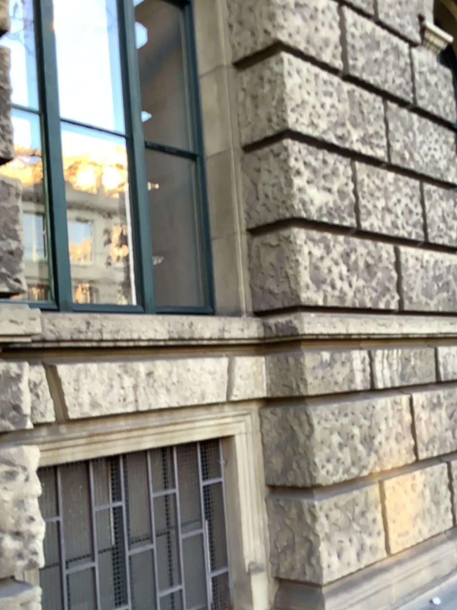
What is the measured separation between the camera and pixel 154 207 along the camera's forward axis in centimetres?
492

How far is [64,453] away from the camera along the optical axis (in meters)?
3.04

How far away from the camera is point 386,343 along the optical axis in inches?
177

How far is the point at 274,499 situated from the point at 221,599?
2.14ft

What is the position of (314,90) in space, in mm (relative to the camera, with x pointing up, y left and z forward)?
(1298, -520, 4270)

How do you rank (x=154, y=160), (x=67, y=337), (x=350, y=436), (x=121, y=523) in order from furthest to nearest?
(x=154, y=160) → (x=350, y=436) → (x=121, y=523) → (x=67, y=337)

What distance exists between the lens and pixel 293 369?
4077 millimetres

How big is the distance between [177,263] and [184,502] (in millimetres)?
1740

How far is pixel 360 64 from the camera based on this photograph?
15.3 feet

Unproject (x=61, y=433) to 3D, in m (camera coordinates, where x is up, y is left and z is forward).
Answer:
(-0.55, 0.72, 3.04)

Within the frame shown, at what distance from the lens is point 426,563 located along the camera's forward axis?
4.46 meters

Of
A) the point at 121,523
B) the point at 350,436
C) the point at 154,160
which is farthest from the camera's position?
the point at 154,160

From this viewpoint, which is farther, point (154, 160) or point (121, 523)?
point (154, 160)

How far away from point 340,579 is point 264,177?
2371 mm

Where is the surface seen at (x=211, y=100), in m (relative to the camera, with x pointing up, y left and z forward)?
(1.24, 0.11, 4.30)

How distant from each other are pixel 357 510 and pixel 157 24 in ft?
10.9

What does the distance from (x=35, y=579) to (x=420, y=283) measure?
329 centimetres

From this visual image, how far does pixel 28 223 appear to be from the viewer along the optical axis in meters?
2.74

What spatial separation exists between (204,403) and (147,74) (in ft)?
7.79

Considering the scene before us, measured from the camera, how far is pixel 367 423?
14.0 ft

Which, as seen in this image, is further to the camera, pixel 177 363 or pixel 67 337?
pixel 177 363

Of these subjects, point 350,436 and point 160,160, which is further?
point 160,160

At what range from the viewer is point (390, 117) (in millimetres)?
4864
